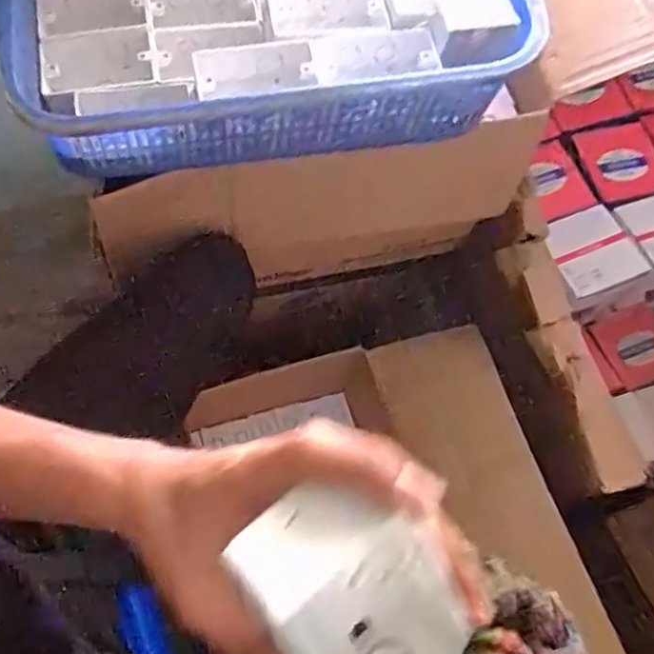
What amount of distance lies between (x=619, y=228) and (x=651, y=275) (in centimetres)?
7.9

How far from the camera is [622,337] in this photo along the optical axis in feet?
3.839

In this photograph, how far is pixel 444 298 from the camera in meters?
0.947

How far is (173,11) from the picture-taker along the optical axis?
26.99 inches

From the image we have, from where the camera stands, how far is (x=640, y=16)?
72.7cm

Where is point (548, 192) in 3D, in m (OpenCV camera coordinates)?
(0.307, -0.191, 1.030)

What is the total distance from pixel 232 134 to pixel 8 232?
24.60 inches

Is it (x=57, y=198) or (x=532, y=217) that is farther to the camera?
(x=57, y=198)

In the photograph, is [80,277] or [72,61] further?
[80,277]

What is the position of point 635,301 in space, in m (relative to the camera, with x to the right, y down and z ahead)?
(0.442, -0.036, 1.074)

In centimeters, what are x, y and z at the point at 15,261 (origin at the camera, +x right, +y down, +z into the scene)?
(-52.3, -11.0, 105.1)

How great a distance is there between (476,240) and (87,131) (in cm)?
55.3

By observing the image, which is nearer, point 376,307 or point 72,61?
point 72,61

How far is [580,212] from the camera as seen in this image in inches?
40.87

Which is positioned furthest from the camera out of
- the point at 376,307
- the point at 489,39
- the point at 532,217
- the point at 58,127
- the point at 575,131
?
the point at 575,131

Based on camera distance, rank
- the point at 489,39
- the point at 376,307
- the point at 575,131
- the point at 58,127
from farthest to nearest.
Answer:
the point at 575,131 → the point at 376,307 → the point at 489,39 → the point at 58,127

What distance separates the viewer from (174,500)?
0.977 ft

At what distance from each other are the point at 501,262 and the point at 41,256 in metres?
0.713

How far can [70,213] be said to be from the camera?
3.411 ft

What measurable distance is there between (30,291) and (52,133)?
0.633 meters

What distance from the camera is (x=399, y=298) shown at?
97.2 cm

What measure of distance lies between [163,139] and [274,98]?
0.335ft

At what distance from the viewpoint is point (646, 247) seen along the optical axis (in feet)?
3.388
